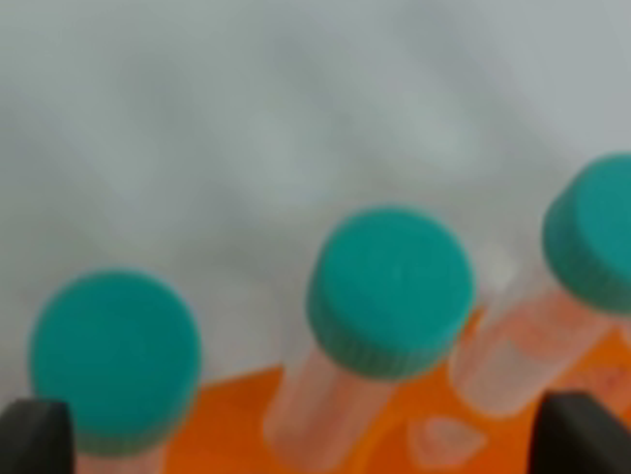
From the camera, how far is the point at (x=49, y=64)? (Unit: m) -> 0.333 m
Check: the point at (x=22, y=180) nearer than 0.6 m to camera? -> Yes
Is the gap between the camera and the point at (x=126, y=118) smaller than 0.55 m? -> Yes
